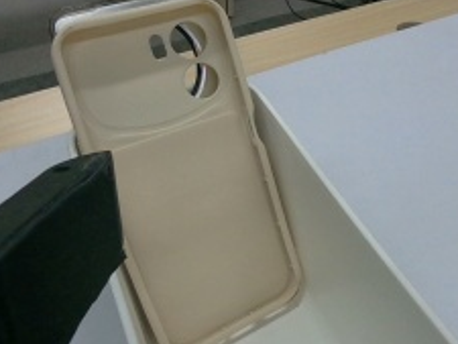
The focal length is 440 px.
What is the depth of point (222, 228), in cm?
23.0
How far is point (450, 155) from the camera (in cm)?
34.7
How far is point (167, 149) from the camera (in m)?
0.217
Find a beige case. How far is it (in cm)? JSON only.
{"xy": [155, 90], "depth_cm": 21.3}
